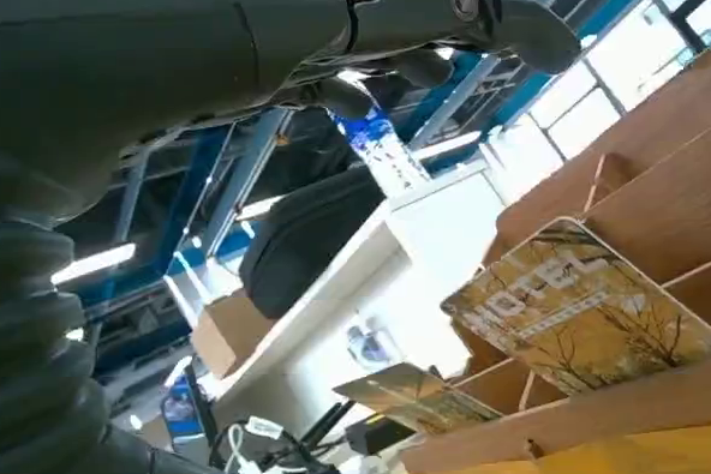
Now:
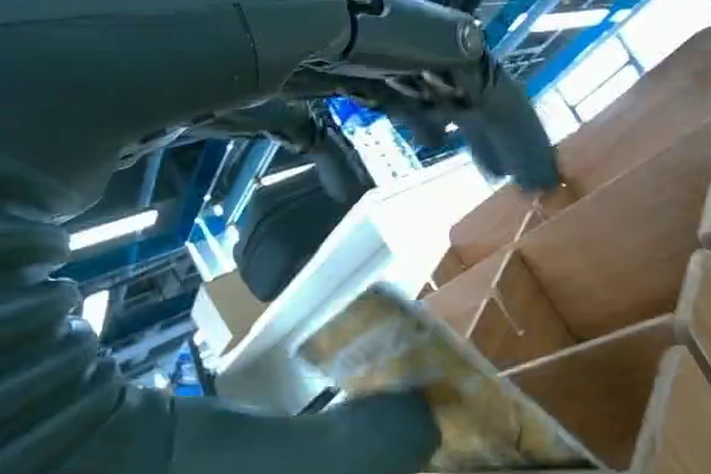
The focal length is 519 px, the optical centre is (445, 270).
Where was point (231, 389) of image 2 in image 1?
[229, 415]
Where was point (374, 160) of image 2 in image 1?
[385, 172]
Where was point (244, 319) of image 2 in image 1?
[247, 340]
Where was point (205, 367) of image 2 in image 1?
[203, 393]
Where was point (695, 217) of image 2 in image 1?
out of view
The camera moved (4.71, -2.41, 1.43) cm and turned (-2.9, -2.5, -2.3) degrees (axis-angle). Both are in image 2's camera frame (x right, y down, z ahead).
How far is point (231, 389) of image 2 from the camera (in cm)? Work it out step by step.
In image 1: (229, 415)
Lens distortion: small
Without the rotation = (229, 415) rotated by (2.9, 2.5, 2.3) degrees = (253, 377)
Parallax in x = 253 − 231 = 22 px
Pixels from centre = 253 − 445 = -192 px
Depth = (focal length × move right − pixels from centre × move ahead) ÷ parallax = (519 × 4.71 − (-192) × 1.43) ÷ 22 = (2444.49 − (-274.56)) ÷ 22 = 2719.05 ÷ 22 = 123.6 cm
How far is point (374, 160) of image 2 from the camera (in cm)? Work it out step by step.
In image 1: (385, 172)
Lens distortion: small
Without the rotation = (385, 172) rotated by (2.9, 2.5, 2.3) degrees = (412, 143)
Parallax in x = 412 − 374 = 38 px
Pixels from centre = 412 − 445 = -33 px
Depth = (focal length × move right − pixels from centre × move ahead) ÷ parallax = (519 × 4.71 − (-33) × 1.43) ÷ 38 = (2444.49 − (-47.19)) ÷ 38 = 2491.68 ÷ 38 = 65.6 cm
